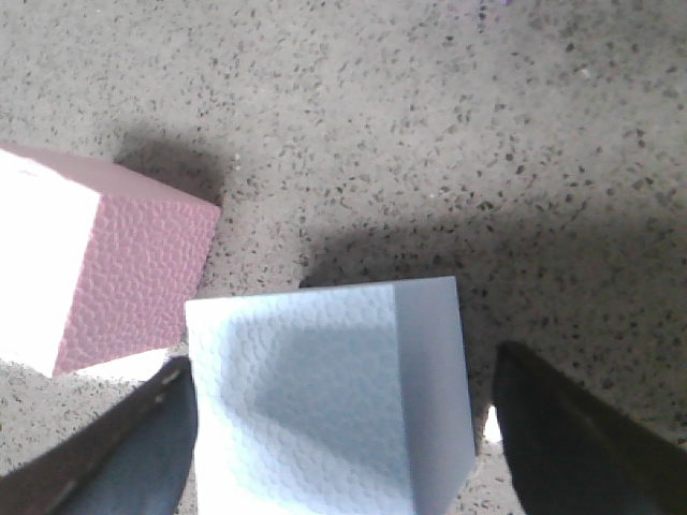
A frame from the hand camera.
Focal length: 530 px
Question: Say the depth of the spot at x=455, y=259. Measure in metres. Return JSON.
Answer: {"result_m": 0.174}

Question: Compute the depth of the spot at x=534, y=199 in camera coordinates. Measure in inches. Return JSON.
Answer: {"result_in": 6.5}

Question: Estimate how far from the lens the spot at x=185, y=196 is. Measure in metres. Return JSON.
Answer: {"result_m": 0.204}

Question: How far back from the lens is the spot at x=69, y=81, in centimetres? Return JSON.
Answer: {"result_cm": 24.2}

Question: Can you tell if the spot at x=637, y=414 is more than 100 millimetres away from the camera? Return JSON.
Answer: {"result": true}

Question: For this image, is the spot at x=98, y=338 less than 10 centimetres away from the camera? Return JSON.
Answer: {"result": false}

